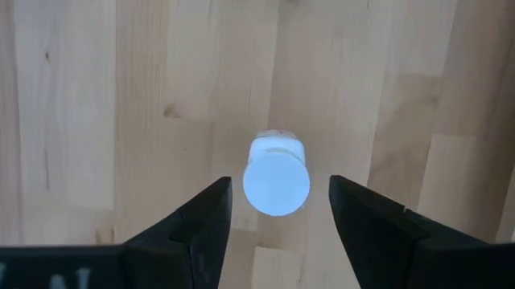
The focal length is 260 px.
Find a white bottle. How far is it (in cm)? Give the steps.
Pixel: (276, 178)
Edges: (244, 173), (308, 173)
Size in pixels = 308 - 244 = 64 px
Actual size ≈ 3.7 cm
Depth = focal length · actual size / size in pixels = 260 · 3.7 / 64 = 15.0 cm
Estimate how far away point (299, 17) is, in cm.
21.6
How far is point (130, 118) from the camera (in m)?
0.241
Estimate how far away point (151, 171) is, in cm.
24.8
